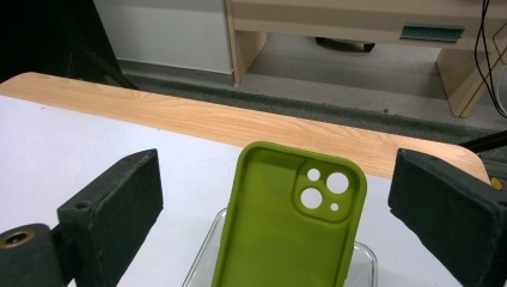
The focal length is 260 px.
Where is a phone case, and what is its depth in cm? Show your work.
Location: (298, 195)
Edge pixels: (228, 211), (354, 238)
Apparent size = sqrt((354 - 228)**2 + (238 - 211)**2) = 129 px
True size ~ 7.4 cm
Depth = focal length * true size / apparent size = 260 * 7.4 / 129 = 14.9 cm
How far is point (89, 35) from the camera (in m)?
1.314
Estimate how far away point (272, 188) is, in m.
0.162
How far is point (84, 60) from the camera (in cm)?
135.8
